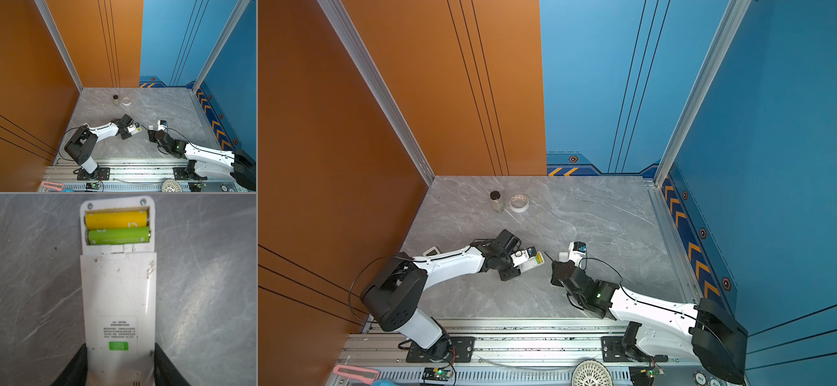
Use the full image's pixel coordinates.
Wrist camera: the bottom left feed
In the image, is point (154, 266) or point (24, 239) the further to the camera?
point (24, 239)

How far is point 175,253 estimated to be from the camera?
0.088m

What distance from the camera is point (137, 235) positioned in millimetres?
76

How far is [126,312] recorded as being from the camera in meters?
0.080

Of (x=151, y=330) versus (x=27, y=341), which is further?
(x=27, y=341)

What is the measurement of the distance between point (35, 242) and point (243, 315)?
0.189 m

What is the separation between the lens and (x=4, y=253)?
0.104m

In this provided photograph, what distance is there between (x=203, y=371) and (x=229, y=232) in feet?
0.347

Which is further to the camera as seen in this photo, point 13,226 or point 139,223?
point 13,226

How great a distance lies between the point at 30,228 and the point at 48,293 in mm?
61

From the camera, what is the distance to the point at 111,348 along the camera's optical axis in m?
0.085

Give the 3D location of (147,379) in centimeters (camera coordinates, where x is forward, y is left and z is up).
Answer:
(8.7, -1.5, -6.6)

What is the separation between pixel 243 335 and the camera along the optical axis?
91mm

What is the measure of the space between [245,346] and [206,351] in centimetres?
2.8

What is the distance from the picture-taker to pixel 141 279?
7.7cm

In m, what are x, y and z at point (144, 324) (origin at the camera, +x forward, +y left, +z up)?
(0.082, -0.012, -0.024)

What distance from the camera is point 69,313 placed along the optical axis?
0.105m
